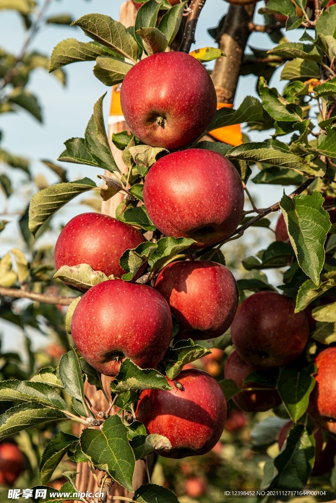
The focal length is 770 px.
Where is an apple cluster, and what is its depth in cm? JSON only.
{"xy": [179, 285], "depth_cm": 63.0}
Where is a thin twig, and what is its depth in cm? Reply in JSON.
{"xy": [256, 220], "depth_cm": 69.6}
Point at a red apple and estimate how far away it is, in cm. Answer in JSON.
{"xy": [195, 195], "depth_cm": 59.9}
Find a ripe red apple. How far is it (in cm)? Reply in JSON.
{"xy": [121, 326], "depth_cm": 57.3}
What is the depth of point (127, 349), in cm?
57.7
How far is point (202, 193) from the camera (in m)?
0.599
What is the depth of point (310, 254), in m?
0.621
